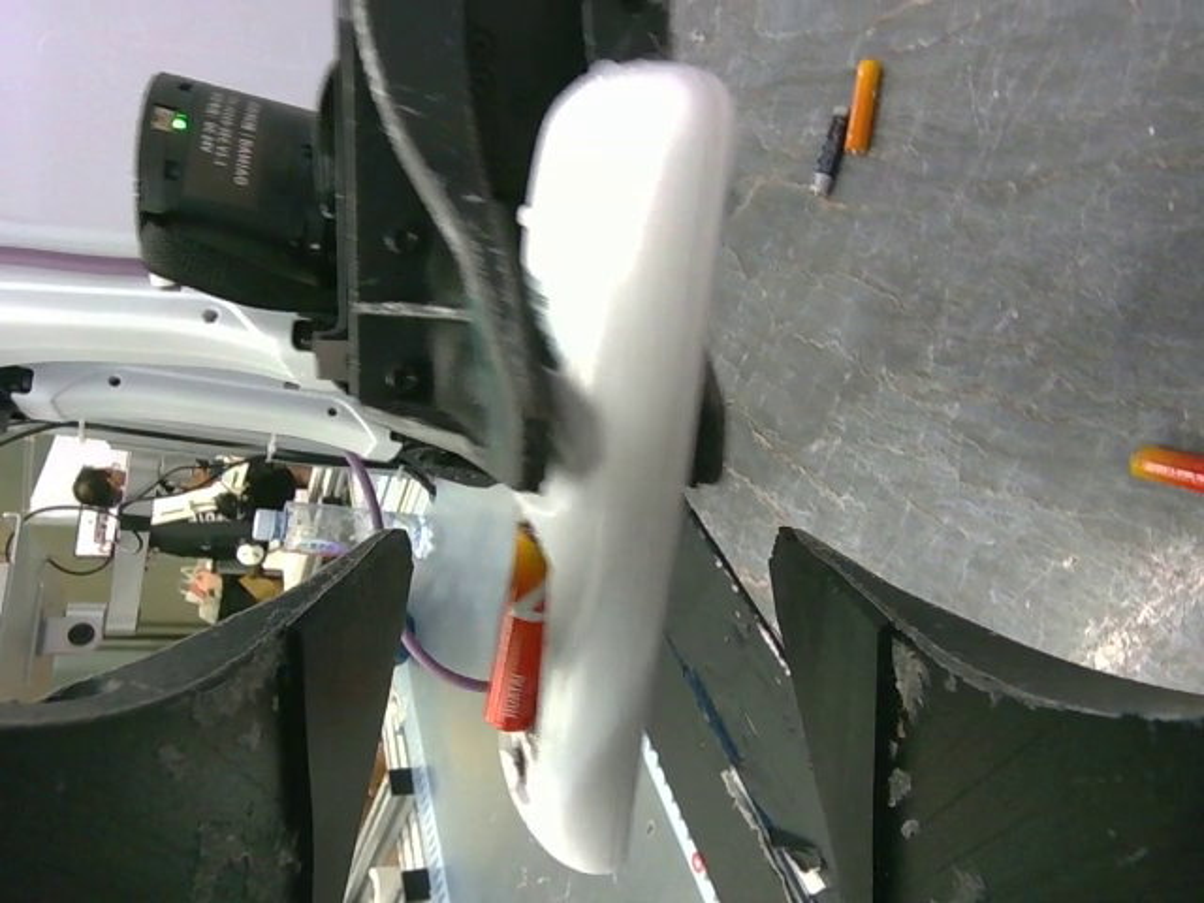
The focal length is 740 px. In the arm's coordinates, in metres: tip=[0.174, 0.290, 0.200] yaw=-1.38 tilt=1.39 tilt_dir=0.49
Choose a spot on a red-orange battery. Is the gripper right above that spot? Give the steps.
Red-orange battery: at (512, 704)
Where the gripper would land: (1080, 600)
Gap right in the image ≈ -0.010 m
Gap up in the image ≈ -0.031 m
Image right, in the arm's axes = (cos(yaw), sin(yaw)) = (cos(-1.38), sin(-1.38)) = (0.190, -0.982)
Image up, in the arm's axes = (-sin(yaw), cos(yaw)) = (0.982, 0.190)
Move = gap right * image right + gap up * image up = -0.010 * (0.190, -0.982) + (-0.031) * (0.982, 0.190) = (-0.032, 0.004) m
Goal = tip + move = (0.174, 0.290) + (-0.032, 0.004) = (0.142, 0.294) m
Length of the move = sqrt((-0.032)^2 + 0.004^2) = 0.032 m
Lined up (within 0.02 m)? 0.032 >= 0.02, so no
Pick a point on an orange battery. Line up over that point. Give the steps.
Orange battery: at (862, 108)
Where the gripper would land: (1080, 600)
Gap right in the image ≈ -0.041 m
Gap up in the image ≈ 0.239 m
Image right, in the arm's axes = (cos(yaw), sin(yaw)) = (cos(-1.38), sin(-1.38)) = (0.190, -0.982)
Image up, in the arm's axes = (-sin(yaw), cos(yaw)) = (0.982, 0.190)
Move = gap right * image right + gap up * image up = -0.041 * (0.190, -0.982) + 0.239 * (0.982, 0.190) = (0.227, 0.086) m
Goal = tip + move = (0.174, 0.290) + (0.227, 0.086) = (0.401, 0.376) m
Length of the move = sqrt(0.227^2 + 0.086^2) = 0.243 m
Lined up before the move (within 0.02 m)? 0.243 >= 0.02, so no
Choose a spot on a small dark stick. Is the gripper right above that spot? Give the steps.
Small dark stick: at (834, 145)
Where the gripper would land: (1080, 600)
Gap right in the image ≈ -0.061 m
Gap up in the image ≈ 0.233 m
Image right, in the arm's axes = (cos(yaw), sin(yaw)) = (cos(-1.38), sin(-1.38)) = (0.190, -0.982)
Image up, in the arm's axes = (-sin(yaw), cos(yaw)) = (0.982, 0.190)
Move = gap right * image right + gap up * image up = -0.061 * (0.190, -0.982) + 0.233 * (0.982, 0.190) = (0.217, 0.104) m
Goal = tip + move = (0.174, 0.290) + (0.217, 0.104) = (0.391, 0.394) m
Length of the move = sqrt(0.217^2 + 0.104^2) = 0.241 m
Lined up (within 0.02 m)? 0.241 >= 0.02, so no
